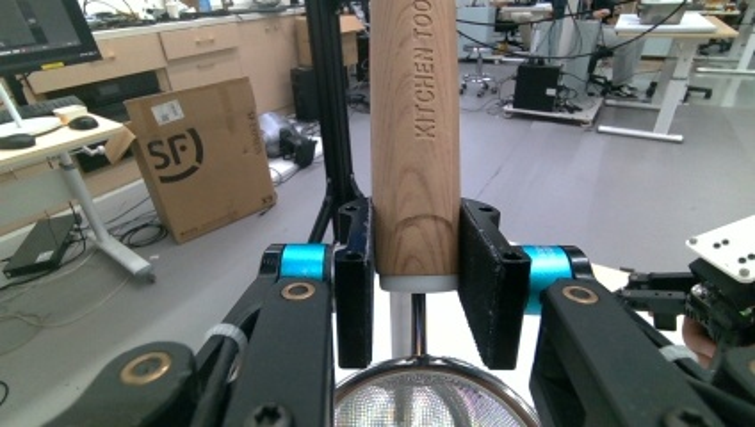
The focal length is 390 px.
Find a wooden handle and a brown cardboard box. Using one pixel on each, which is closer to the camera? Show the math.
Wooden handle: pixel (428, 257), depth ≈ 10.1 cm
Brown cardboard box: pixel (200, 155), depth ≈ 169.8 cm
Comparison: 10.1 < 169.8
Answer: wooden handle
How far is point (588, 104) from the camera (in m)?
3.289
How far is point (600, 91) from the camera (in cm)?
362.2
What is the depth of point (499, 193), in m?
2.173
